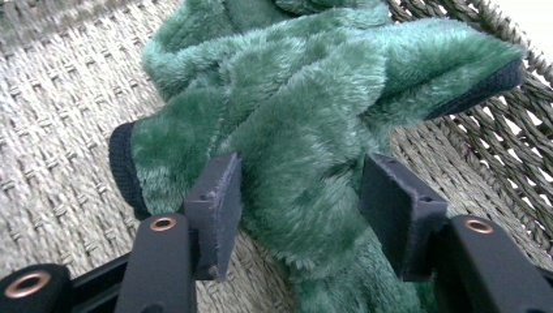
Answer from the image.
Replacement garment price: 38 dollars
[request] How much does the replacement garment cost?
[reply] The replacement garment costs 38 dollars.
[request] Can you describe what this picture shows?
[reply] A fuzzy green garment with dark ribbed cuffs lies crumpled on a woven wicker surface, with two black gripper fingers reaching toward it.
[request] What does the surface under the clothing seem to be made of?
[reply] Woven wicker or rattan
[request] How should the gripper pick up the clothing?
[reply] Pinch a fold and lift gently
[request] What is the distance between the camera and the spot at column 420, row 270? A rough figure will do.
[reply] about 7 cm
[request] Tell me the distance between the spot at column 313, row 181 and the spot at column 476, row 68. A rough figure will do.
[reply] about 7 cm
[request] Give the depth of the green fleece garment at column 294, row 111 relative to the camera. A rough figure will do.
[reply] about 11 cm
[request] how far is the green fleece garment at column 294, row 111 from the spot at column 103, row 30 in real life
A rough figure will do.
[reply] about 15 cm
